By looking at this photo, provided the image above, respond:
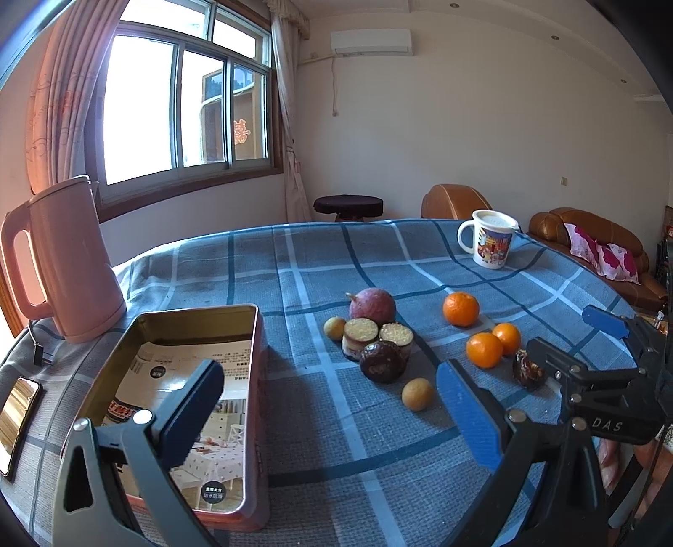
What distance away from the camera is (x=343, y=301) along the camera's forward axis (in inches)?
13.17

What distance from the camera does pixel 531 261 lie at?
406 mm

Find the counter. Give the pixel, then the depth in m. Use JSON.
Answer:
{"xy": [379, 269], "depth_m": 0.425}

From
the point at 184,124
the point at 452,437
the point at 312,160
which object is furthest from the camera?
the point at 312,160

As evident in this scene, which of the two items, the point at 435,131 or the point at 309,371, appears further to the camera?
the point at 435,131

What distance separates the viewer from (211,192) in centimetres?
141.8

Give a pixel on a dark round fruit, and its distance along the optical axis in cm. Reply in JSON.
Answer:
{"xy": [382, 361], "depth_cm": 20.5}

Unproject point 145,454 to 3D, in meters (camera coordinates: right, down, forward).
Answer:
(-0.051, 0.047, 0.047)

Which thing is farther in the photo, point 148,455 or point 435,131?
point 435,131

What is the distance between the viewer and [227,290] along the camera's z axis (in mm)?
365

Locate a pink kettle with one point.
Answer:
(63,265)

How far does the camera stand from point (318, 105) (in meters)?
2.113

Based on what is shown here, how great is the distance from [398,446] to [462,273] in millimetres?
350

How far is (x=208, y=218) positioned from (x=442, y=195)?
1.451 metres

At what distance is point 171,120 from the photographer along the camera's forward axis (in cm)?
102.6

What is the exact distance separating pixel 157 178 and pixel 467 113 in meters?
2.572

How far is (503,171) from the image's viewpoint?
1909 millimetres

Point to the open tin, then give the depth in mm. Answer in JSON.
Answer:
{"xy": [258, 337], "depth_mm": 218}

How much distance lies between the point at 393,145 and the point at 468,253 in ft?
6.957

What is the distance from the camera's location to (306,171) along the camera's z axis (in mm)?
2461

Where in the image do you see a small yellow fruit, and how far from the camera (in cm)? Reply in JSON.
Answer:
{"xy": [417, 394], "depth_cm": 18.0}

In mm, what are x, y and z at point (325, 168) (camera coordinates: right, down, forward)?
(-37, -1204, 2410)
